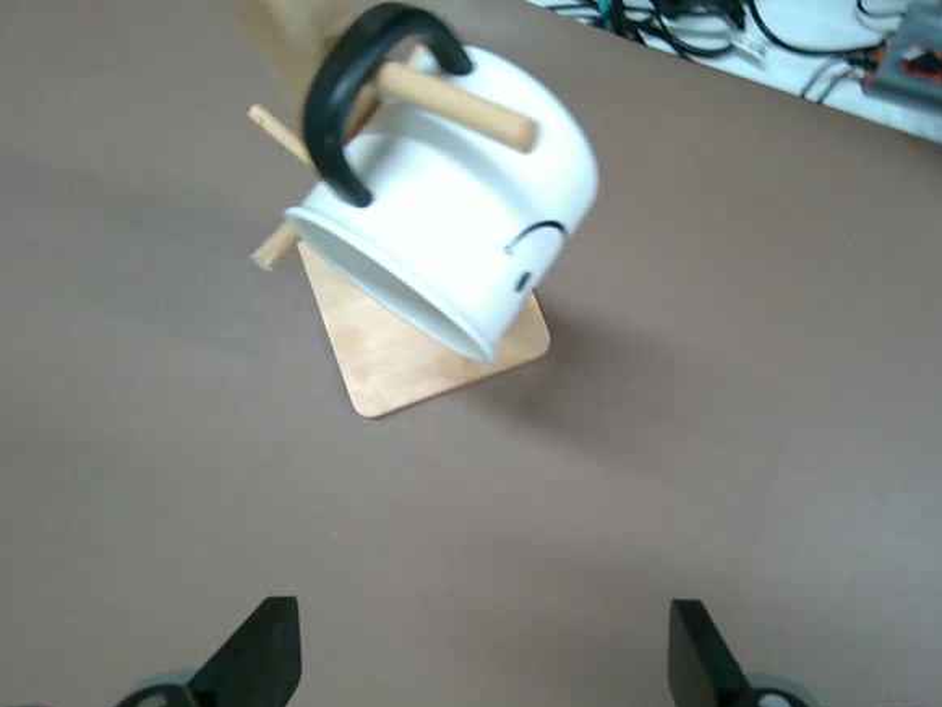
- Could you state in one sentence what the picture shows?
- The picture shows a white mug with a black handle hanging on a wooden peg stand, viewed from above with two dark gripper fingers in the foreground.
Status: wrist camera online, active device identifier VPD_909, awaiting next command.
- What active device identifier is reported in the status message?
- The active device identifier reported is VPD_909.
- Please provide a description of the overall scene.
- A white mug with a black handle hangs from a peg of a wooden stand on a plain brownish surface. Two dark gripper fingers are visible at the bottom edge of the view. In the upper right corner, black cables and a grey device lie on a white surface.
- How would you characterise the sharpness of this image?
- Slightly soft and blurry
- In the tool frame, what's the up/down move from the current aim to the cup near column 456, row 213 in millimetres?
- up: 119 millimetres
